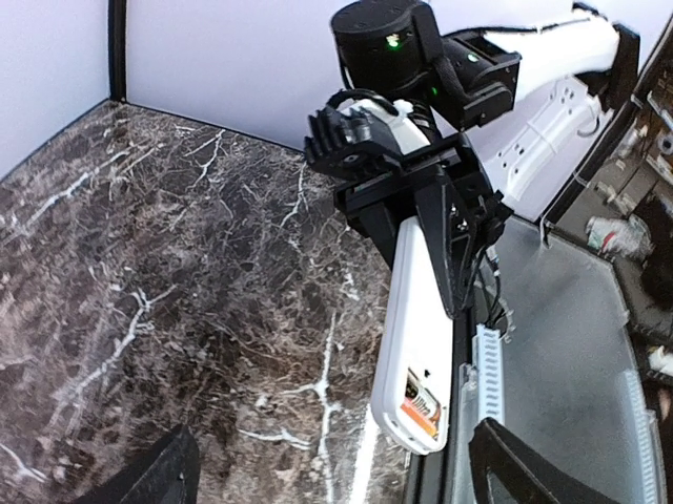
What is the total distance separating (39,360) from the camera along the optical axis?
292 mm

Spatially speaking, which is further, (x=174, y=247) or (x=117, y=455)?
(x=174, y=247)

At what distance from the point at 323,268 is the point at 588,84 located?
0.429 meters

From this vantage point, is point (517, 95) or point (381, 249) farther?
point (517, 95)

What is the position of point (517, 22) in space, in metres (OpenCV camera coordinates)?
(0.313, -0.380, 0.452)

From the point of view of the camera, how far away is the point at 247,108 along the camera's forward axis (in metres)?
0.692

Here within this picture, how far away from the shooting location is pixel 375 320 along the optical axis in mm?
449

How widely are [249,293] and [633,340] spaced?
766mm

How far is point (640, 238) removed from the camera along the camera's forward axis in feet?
7.853

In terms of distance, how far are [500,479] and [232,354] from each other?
1.100 feet

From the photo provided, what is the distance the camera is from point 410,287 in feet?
0.557

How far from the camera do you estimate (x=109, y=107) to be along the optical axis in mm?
616

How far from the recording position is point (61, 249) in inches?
15.21

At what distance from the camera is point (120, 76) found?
2.164ft

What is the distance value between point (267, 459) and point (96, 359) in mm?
207

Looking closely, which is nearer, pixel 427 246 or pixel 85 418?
pixel 427 246

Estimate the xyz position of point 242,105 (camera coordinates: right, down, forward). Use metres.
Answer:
(-0.176, -0.305, 0.688)
